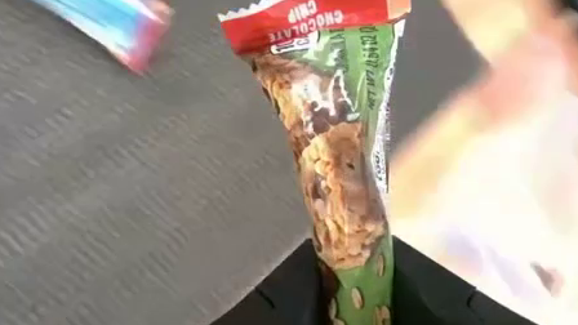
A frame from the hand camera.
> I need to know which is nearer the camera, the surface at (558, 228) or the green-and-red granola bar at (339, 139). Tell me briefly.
Going with the green-and-red granola bar at (339, 139).
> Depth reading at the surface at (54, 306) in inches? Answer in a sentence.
Its depth is about 8.6 in.
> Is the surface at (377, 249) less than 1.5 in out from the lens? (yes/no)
No
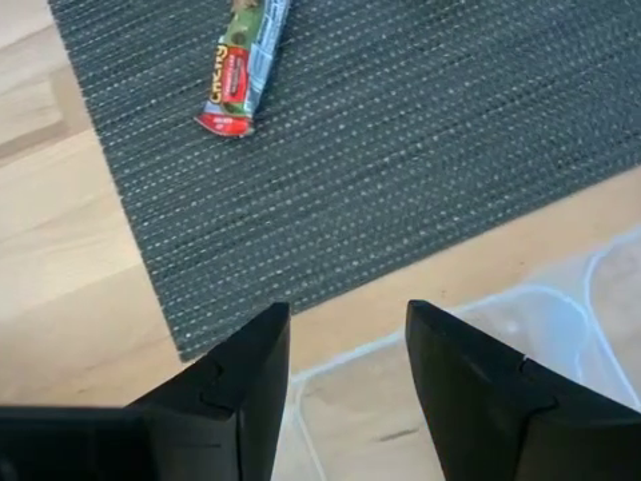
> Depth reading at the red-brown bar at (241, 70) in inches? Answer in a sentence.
Its depth is about 9.3 in.
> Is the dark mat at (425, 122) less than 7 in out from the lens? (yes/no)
No
